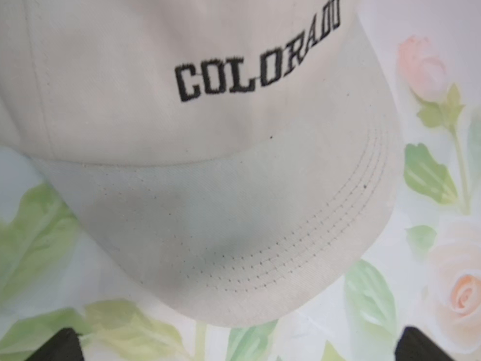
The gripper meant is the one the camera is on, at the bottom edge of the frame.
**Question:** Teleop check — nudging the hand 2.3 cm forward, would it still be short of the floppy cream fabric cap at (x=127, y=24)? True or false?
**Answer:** true

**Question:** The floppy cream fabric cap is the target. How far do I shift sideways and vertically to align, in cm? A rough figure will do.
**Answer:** 3 left, 8 up

